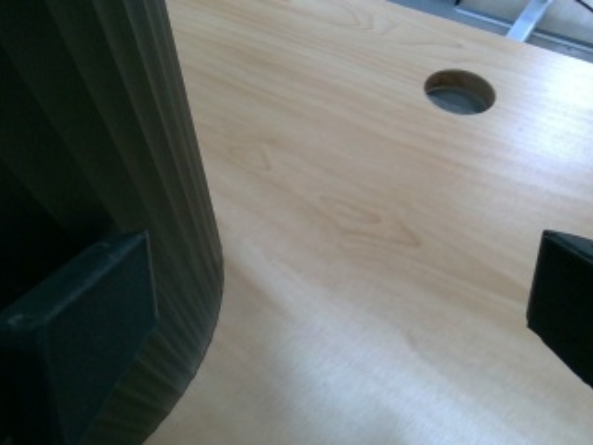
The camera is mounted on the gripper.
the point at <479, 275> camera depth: 8.0 in
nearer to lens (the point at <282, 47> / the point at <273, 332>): The point at <273, 332>
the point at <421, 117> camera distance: 10.5 in
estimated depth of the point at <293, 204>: 9.1 in
